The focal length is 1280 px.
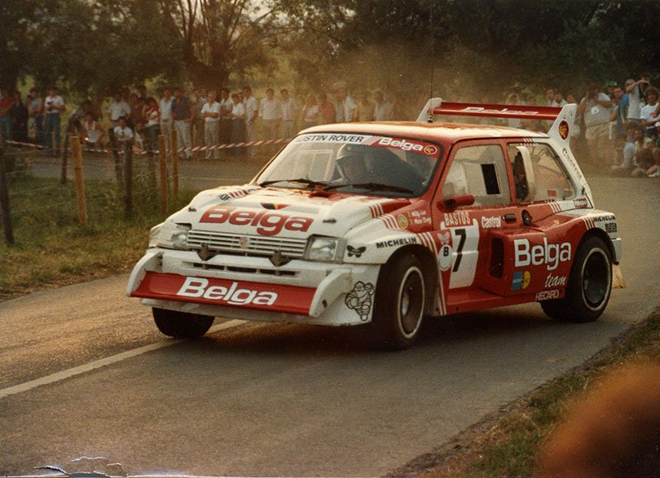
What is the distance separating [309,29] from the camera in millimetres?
35750

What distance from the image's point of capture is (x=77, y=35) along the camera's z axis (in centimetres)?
3494

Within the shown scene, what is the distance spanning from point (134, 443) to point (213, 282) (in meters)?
2.45

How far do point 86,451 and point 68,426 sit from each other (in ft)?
1.77

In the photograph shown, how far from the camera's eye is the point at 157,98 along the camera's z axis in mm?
41344

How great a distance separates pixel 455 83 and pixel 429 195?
949 inches

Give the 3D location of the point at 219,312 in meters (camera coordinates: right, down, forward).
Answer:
(-0.73, 0.48, 8.39)

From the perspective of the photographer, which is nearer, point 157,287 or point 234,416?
point 234,416

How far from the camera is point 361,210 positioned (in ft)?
28.2

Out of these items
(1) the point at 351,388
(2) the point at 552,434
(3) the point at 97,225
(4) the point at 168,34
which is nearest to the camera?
(2) the point at 552,434

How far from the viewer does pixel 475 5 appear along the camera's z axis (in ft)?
104

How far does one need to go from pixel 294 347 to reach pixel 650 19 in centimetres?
2372

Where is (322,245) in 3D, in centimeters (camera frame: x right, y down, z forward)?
(-5, 4, 830)

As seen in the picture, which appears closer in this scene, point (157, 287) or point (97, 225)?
point (157, 287)

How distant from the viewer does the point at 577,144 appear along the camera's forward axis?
28.2 metres

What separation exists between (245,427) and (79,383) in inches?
58.6

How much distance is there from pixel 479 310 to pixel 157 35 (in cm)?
2483

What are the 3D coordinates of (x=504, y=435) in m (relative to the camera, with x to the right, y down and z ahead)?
(0.87, 0.98, 6.36)

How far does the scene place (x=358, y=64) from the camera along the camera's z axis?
113ft

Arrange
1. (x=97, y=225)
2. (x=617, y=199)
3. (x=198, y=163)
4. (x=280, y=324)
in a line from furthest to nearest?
(x=198, y=163)
(x=617, y=199)
(x=97, y=225)
(x=280, y=324)

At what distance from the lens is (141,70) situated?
34875mm

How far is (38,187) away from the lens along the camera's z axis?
2291 cm
